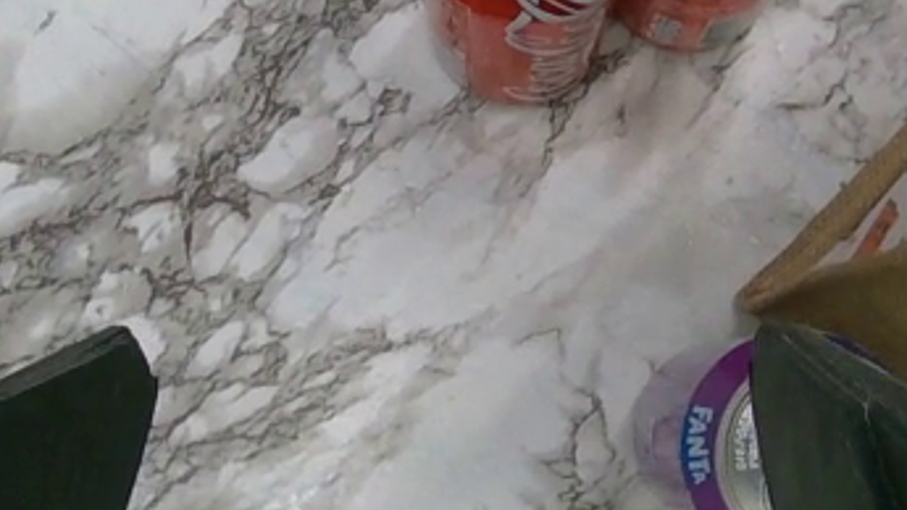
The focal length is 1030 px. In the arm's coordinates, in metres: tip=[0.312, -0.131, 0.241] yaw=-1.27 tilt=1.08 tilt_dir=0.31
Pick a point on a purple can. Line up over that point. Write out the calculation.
Purple can: at (695, 432)
Where the gripper would land: (481, 400)
Offset right in the picture ≈ 0.058 m
Offset up in the picture ≈ -0.012 m
Picture right, in the arm's axes = (cos(yaw), sin(yaw)) = (cos(-1.27), sin(-1.27)) = (0.296, -0.955)
Picture up, in the arm's axes = (-sin(yaw), cos(yaw)) = (0.955, 0.296)
Move = offset right × picture right + offset up × picture up = 0.058 × (0.296, -0.955) + (-0.012) × (0.955, 0.296) = (0.006, -0.059) m
Goal = tip + move = (0.312, -0.131) + (0.006, -0.059) = (0.318, -0.190) m
Distance to move = √(0.006² + (-0.059)²) = 0.059 m
Lined up already (within 0.02 m)? 0.059 ≥ 0.02, so no
